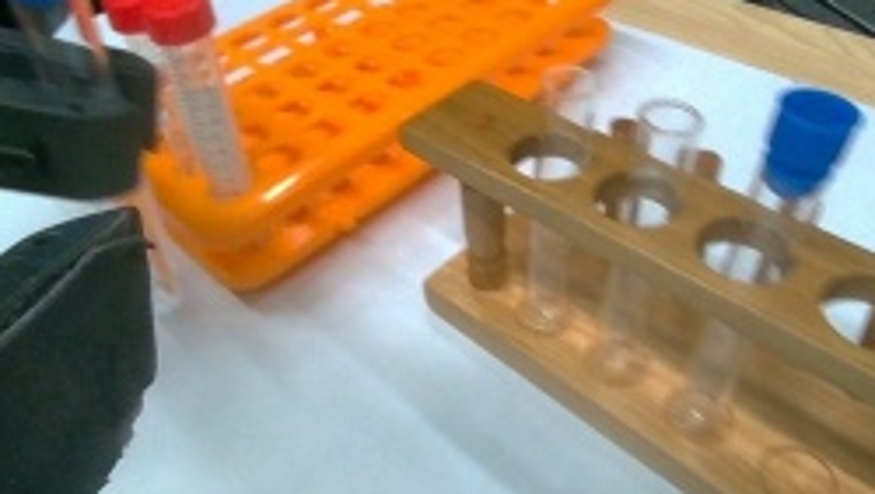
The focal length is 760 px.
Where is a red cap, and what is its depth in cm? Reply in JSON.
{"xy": [180, 8], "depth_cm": 22.4}
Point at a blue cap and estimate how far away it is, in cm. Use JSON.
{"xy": [817, 117], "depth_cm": 15.1}
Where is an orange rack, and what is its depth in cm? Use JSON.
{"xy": [467, 8], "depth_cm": 37.3}
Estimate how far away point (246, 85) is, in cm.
33.3
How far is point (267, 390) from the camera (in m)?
0.268
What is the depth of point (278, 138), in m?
0.300
